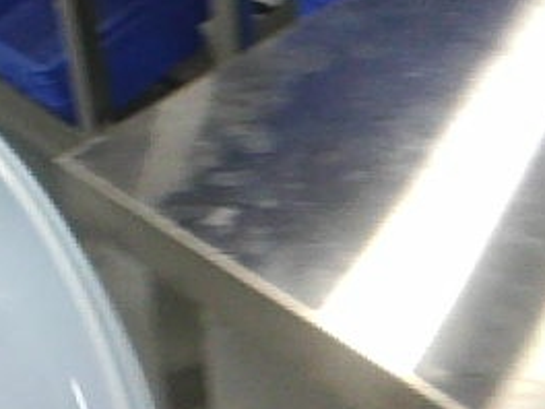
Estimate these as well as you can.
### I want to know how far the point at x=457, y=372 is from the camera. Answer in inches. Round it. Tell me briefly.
Seen from the camera, the point at x=457, y=372 lies at a depth of 17 inches.

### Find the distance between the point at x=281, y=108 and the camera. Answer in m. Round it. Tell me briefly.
The point at x=281, y=108 sits 0.61 metres from the camera.

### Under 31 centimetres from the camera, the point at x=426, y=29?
no

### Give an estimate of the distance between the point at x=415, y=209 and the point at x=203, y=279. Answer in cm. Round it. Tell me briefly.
Straight-line distance, the point at x=415, y=209 to the point at x=203, y=279: 11 centimetres.

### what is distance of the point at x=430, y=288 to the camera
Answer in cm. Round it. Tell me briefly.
The point at x=430, y=288 is at a depth of 48 centimetres.

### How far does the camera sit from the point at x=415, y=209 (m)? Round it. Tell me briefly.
The distance between the lens and the point at x=415, y=209 is 0.52 metres.

